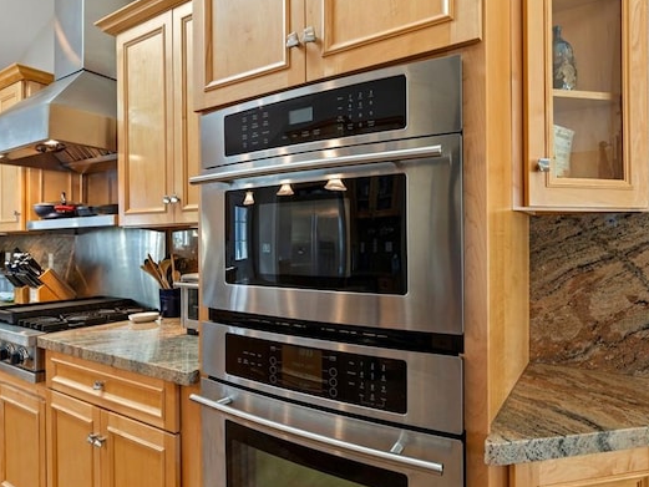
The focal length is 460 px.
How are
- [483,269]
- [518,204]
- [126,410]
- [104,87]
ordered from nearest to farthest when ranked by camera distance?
[483,269]
[518,204]
[126,410]
[104,87]

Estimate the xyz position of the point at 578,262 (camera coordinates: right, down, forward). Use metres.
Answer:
(0.77, 0.06, 1.39)

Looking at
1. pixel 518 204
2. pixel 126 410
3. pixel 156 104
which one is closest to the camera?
pixel 518 204

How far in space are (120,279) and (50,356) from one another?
91 centimetres

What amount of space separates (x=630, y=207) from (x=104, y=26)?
2177 millimetres

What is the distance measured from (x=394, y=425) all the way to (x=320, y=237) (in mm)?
451

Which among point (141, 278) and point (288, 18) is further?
point (141, 278)

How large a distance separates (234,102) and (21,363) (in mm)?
1514

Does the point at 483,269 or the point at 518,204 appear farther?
the point at 518,204

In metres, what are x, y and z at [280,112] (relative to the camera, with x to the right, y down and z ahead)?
(-0.11, -0.33, 1.18)

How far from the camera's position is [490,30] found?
0.93 metres

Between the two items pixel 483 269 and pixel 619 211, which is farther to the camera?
pixel 619 211

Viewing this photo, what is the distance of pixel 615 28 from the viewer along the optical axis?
3.97ft

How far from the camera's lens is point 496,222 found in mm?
959

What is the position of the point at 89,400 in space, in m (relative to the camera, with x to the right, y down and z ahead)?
(-0.85, 0.57, 1.68)

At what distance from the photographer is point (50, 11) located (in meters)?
3.15

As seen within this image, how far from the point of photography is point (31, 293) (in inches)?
111

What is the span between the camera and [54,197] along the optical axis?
9.74 feet

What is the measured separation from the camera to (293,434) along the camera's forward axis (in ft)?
3.75

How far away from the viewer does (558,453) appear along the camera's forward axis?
2.98 feet

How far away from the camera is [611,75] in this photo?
122 centimetres

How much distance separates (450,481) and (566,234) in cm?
85

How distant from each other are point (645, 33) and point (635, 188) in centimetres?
40
